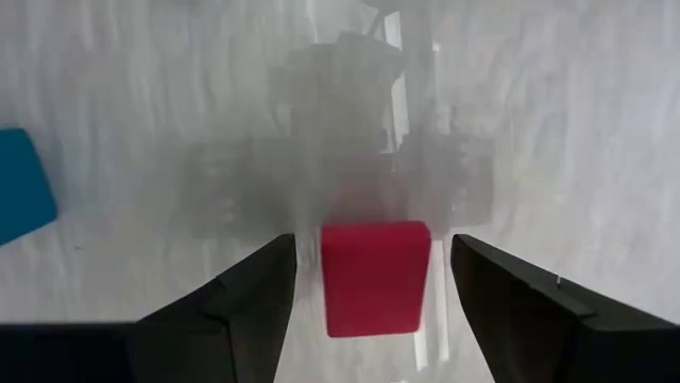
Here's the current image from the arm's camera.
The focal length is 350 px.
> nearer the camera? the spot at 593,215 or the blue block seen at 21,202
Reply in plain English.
Comparing the spot at 593,215 and the blue block seen at 21,202, the smaller distance from the camera belongs to the blue block seen at 21,202.
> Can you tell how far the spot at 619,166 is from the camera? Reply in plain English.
From the viewpoint of this photo, the spot at 619,166 is 11.8cm away.
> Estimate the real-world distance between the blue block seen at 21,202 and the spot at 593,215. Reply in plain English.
The 3D distance between the blue block seen at 21,202 and the spot at 593,215 comes to 18.5cm.
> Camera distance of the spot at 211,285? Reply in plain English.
Looking through the camera, the spot at 211,285 is about 7.1cm away.
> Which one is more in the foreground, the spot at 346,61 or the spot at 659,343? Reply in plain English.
Of the spot at 659,343 and the spot at 346,61, the one nearer the lens is the spot at 659,343.
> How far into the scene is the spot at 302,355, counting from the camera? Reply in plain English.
The distance from the camera to the spot at 302,355 is 13.4cm.
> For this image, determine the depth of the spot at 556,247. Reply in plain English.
Along the camera's viewing axis, the spot at 556,247 is 12.6cm out.
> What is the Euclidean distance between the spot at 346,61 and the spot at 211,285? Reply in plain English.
The spot at 346,61 and the spot at 211,285 are 7.5cm apart.
